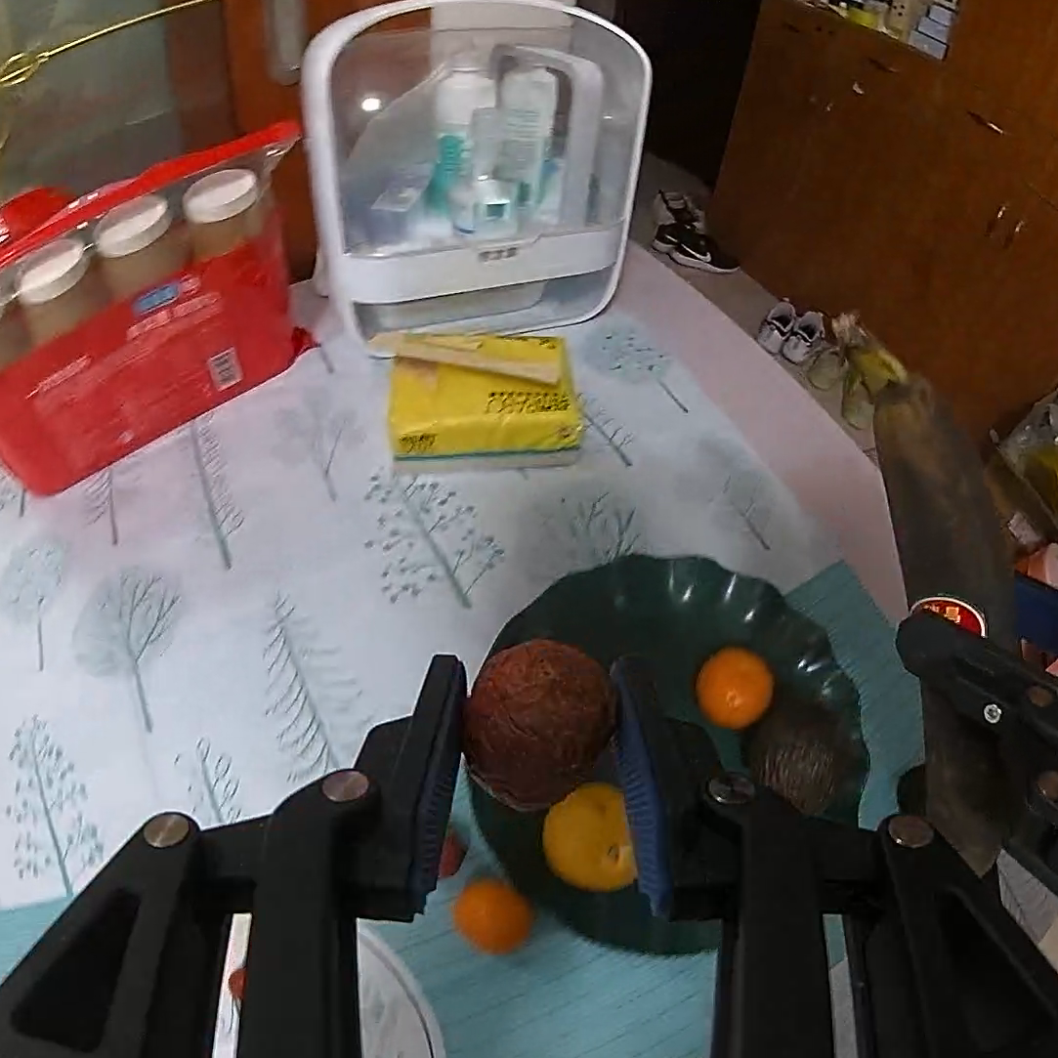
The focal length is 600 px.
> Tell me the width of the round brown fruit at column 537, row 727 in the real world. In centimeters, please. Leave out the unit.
2.6
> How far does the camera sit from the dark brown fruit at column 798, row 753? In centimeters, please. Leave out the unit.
27.3
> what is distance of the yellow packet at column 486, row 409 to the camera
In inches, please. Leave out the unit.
15.7
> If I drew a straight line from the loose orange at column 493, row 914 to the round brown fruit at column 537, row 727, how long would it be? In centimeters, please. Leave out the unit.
21.2
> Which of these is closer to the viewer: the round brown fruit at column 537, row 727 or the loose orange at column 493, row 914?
round brown fruit
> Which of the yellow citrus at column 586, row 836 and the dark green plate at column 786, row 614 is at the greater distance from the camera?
dark green plate
